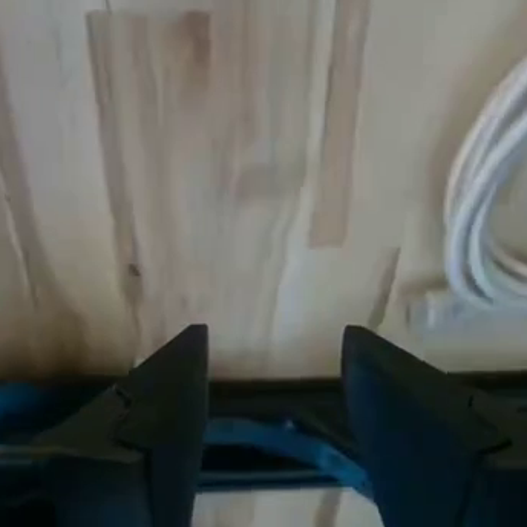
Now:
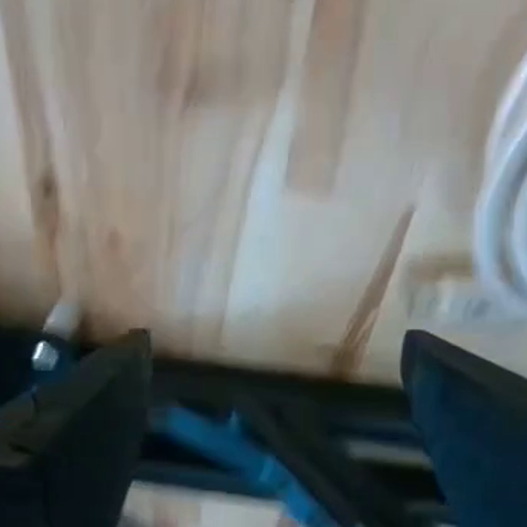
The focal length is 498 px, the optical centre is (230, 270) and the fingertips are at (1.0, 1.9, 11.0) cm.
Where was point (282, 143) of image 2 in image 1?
[306, 216]
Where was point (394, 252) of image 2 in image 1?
[389, 280]
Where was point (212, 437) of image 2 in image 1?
[270, 437]
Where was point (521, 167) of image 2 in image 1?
[469, 215]
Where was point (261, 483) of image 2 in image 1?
[317, 466]
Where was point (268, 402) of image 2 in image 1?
[314, 406]
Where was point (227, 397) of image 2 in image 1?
[280, 407]
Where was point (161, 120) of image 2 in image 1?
[220, 214]
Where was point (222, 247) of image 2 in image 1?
[267, 295]
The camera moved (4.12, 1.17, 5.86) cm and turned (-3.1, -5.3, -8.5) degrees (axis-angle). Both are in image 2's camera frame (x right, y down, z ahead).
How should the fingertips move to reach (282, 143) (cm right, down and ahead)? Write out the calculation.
In image 1: (306, 216)
Lens distortion: small
Without the rotation = (306, 216) rotated by (3.1, 5.3, 8.5) degrees = (364, 203)
Parallax in x = 364 − 282 = 82 px
Pixels from centre = 364 − 230 = 134 px
Depth = (focal length × move right − pixels from centre × move ahead) / parallax = (498 × 4.12 − 134 × 5.86) / 82 = (2051.76 − 785.24) / 82 = 1266.52 / 82 = 15.4 cm
Right of the camera = (x − centre x) × depth / focal length = (282 − 230) × 15.4 / 498 = 1.6 cm
Down from the camera = (y − centre y) × depth / focal length = (143 − 270) × 15.4 / 498 = -3.9 cm
Offset = (right, down, depth) − fingertips = (1.6, -3.9, 15.4) − (1.0, 1.9, 11.0) = (0.6, -5.8, 4.4) cm
Between the fingers? no
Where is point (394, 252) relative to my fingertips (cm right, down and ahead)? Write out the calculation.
In image 1: (389, 280)
Lens distortion: small
Without the rotation = (389, 280) rotated by (3.1, 5.3, 8.5) degrees = (440, 281)
Parallax in x = 440 − 394 = 46 px
Pixels from centre = 440 − 230 = 210 px
Depth = (focal length × move right − pixels from centre × move ahead) / parallax = (498 × 4.12 − 210 × 5.86) / 46 = (2051.76 − 1230.6) / 46 = 821.16 / 46 = 17.9 cm
Right of the camera = (x − centre x) × depth / focal length = (394 − 230) × 17.9 / 498 = 5.9 cm
Down from the camera = (y − centre y) × depth / focal length = (252 − 270) × 17.9 / 498 = -0.6 cm
Offset = (right, down, depth) − fingertips = (5.9, -0.6, 17.9) − (1.0, 1.9, 11.0) = (4.9, -2.5, 6.9) cm
Between the fingers? no
